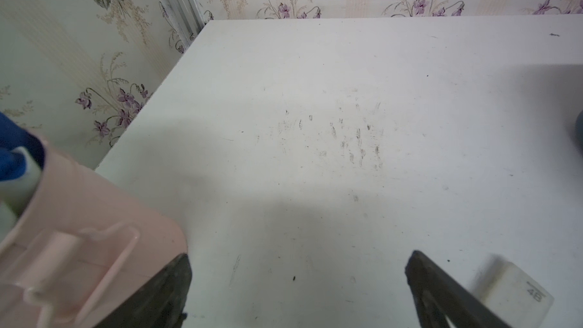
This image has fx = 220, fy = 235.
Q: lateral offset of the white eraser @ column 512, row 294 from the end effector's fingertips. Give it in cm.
13.7 cm right.
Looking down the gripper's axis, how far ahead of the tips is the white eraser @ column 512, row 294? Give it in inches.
Close to 0.8 in.
